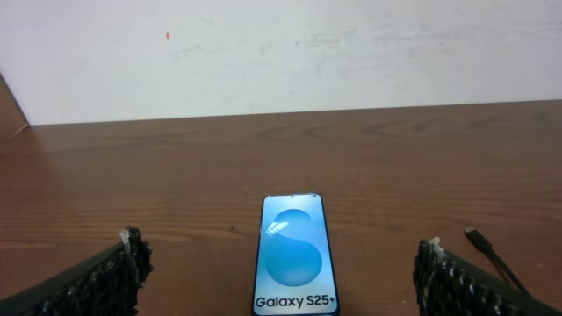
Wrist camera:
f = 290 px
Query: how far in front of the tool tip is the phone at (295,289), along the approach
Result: About 10.6 cm.
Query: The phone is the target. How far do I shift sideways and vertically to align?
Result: Approximately 1.2 cm to the right and 14.5 cm down.
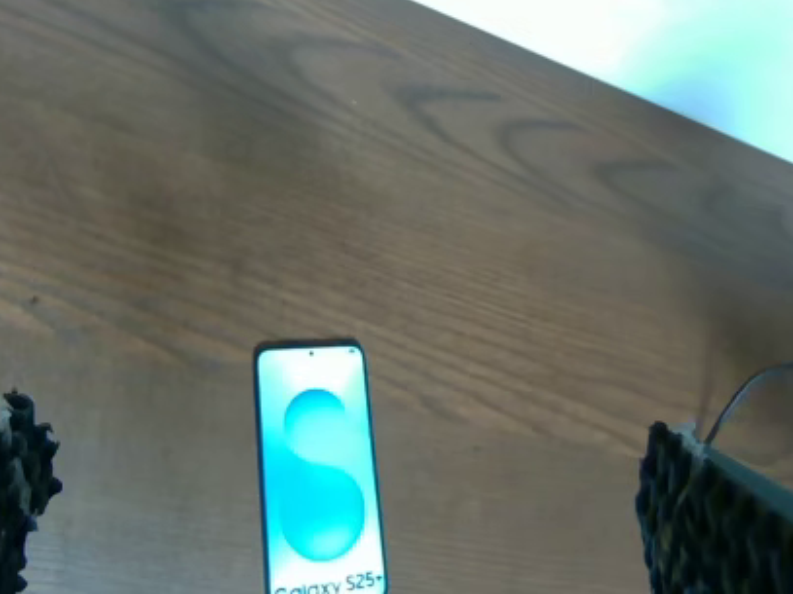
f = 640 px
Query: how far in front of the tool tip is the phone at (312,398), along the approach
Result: About 25.0 cm.
